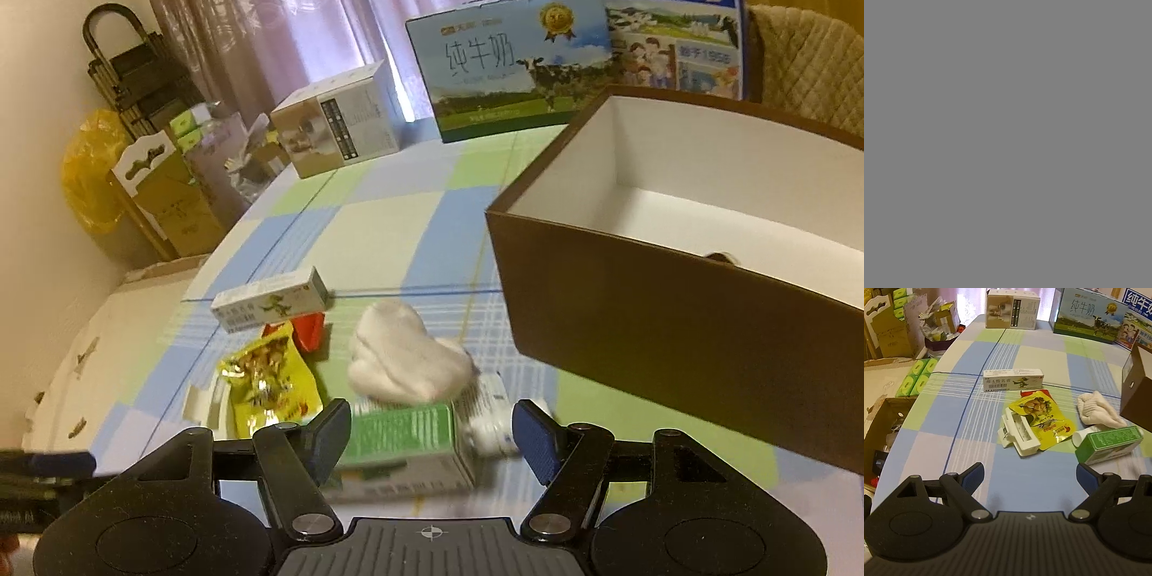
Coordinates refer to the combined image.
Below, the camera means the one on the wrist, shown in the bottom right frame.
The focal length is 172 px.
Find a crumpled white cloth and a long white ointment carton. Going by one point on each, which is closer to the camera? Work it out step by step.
Crumpled white cloth: pixel (1097, 410), depth ≈ 29.7 cm
Long white ointment carton: pixel (1013, 380), depth ≈ 34.4 cm
Comparison: 29.7 < 34.4
Answer: crumpled white cloth
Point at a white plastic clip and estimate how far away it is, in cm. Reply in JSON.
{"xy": [1019, 433], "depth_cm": 26.5}
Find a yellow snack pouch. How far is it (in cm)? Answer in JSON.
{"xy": [1042, 415], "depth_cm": 29.6}
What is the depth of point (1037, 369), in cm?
36.3
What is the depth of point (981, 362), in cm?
41.3
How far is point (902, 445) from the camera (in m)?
0.239
